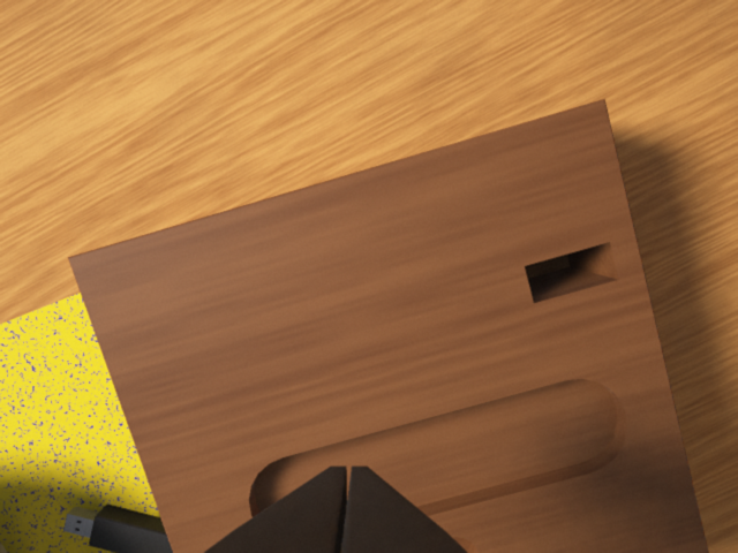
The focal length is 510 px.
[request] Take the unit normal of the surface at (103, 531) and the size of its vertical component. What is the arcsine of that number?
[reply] roughly 90 deg
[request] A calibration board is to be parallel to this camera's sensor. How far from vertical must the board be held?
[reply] roughly 83 deg
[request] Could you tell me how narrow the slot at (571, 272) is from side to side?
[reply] roughly 13 millimetres
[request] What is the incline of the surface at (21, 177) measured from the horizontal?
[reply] roughly 0 deg
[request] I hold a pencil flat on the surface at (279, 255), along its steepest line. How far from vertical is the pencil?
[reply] roughly 90 deg
